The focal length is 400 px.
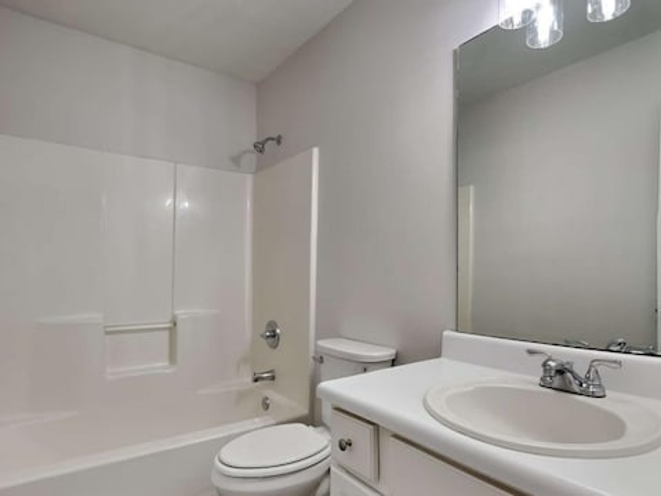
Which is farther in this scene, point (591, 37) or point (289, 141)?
point (289, 141)

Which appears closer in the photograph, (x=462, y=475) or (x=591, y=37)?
(x=462, y=475)

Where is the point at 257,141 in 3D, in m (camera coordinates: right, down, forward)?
(-0.50, -0.73, 2.73)

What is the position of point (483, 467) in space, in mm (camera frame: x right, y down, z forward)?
(253, 362, 645)

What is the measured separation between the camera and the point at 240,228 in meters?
2.71

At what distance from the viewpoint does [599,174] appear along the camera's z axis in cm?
106

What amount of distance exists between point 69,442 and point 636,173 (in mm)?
2631

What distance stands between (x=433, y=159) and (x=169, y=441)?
1.62m

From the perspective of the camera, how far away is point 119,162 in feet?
7.47

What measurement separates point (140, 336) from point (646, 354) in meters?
2.33

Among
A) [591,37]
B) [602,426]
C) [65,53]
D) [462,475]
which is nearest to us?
[462,475]

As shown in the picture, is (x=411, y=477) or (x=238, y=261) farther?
(x=238, y=261)

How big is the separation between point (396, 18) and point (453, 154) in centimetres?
67

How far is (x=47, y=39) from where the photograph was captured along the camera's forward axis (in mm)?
2100

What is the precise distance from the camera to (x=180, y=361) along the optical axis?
240 centimetres

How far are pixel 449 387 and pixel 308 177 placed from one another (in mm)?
1419

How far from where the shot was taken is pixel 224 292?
2.61 metres

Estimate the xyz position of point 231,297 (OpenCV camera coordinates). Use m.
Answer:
(-0.65, 0.33, 2.64)

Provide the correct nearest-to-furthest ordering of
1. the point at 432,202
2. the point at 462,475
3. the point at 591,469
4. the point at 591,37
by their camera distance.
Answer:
the point at 591,469, the point at 462,475, the point at 591,37, the point at 432,202

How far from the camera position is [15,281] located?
2.01 metres

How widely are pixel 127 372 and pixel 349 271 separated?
1.42 m

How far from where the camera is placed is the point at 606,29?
3.49 ft

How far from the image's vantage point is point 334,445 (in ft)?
3.35
